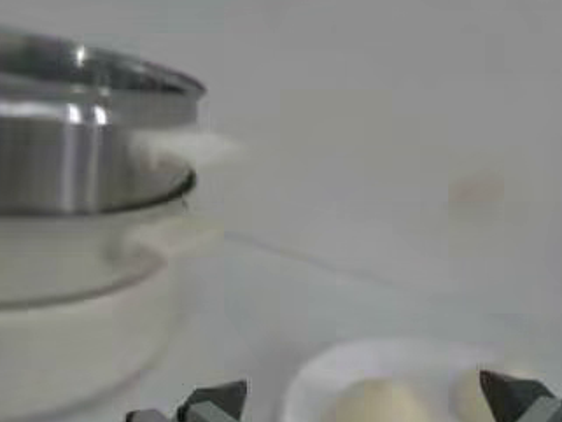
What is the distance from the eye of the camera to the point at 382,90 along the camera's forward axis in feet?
2.145

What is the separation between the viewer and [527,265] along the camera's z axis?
638 mm

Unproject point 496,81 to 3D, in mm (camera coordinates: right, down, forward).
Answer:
(236, -141, 614)

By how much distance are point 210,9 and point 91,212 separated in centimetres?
41.7

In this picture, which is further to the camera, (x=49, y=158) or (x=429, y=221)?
(x=429, y=221)

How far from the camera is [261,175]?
70.7 cm

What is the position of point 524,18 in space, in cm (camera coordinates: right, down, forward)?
(25.8, -20.4, 59.4)

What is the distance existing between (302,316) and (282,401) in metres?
0.157

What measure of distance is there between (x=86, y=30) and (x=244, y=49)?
205 millimetres

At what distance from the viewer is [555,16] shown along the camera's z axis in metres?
0.585

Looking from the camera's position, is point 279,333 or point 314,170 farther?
point 314,170

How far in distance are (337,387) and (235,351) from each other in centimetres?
10.3

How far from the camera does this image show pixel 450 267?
662 mm

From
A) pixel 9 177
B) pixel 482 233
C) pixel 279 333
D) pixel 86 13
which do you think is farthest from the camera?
pixel 86 13

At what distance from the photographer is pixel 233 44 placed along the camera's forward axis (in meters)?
0.698

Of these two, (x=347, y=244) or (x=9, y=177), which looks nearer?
(x=9, y=177)

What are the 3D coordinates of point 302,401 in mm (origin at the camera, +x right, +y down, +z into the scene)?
(17, 149, 440)

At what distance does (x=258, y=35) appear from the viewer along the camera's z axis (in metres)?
0.688

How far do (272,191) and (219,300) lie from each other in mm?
173

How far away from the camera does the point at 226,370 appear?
1.596ft

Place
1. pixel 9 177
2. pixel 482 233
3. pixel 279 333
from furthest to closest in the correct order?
1. pixel 482 233
2. pixel 279 333
3. pixel 9 177

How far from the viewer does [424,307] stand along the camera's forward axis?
2.218 feet

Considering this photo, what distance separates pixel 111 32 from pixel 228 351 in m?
0.439
